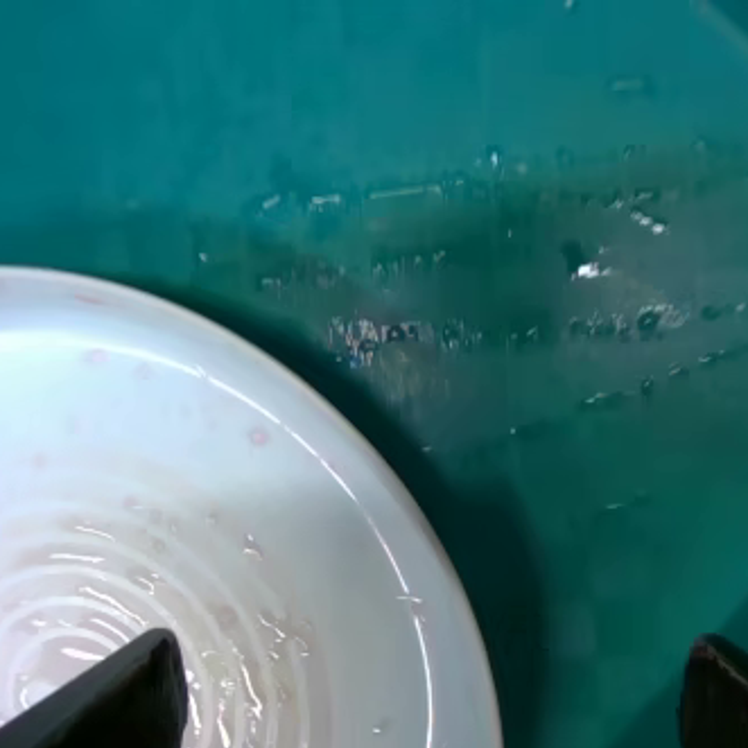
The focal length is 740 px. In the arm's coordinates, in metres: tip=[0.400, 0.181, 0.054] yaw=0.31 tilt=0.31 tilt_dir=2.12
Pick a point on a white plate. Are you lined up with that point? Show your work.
White plate: at (177, 500)
Going straight down, the gripper lands at: (451, 534)
Error right in the picture ≈ -0.058 m
Error up in the picture ≈ 0.006 m
Picture right, in the arm's axes = (cos(yaw), sin(yaw)) = (cos(0.31), sin(0.31)) = (0.952, 0.305)
Picture up, in the arm's axes = (-sin(yaw), cos(yaw)) = (-0.305, 0.952)
Move = error right × picture right + error up × picture up = -0.058 × (0.952, 0.305) + 0.006 × (-0.305, 0.952) = (-0.057, -0.012) m
New position = tip + move = (0.400, 0.181) + (-0.057, -0.012) = (0.343, 0.169) m
Distance to move = √((-0.057)² + (-0.012)²) = 0.058 m
Lined up (within 0.02 m)? 0.058 ≥ 0.02, so no
